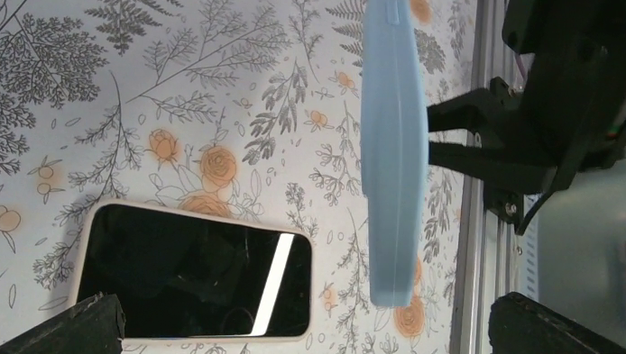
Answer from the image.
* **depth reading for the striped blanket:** No striped blanket in view.
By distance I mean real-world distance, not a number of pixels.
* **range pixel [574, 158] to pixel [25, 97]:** 272 millimetres.
